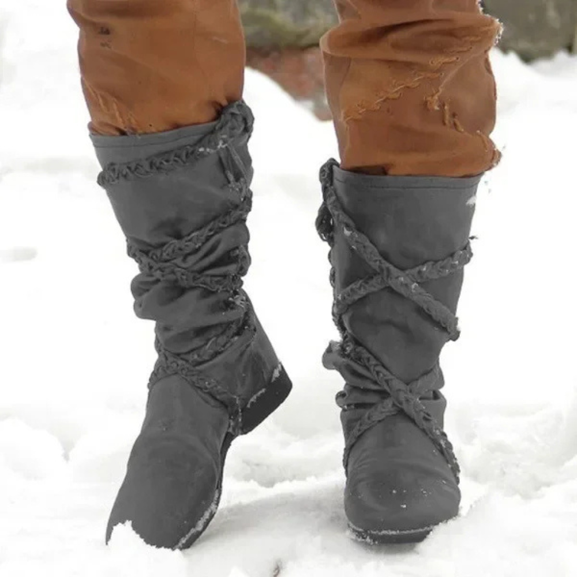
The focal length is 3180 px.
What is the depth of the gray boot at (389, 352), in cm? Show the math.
Edge pixels: (398, 176), (377, 542)
Real size ≈ 33.1 cm
Apparent size = √((398 - 377)² + (542 - 176)²) = 367 px
Distance = focal length · real size / apparent size = 3180 · 33.1 / 367 = 286.8 cm
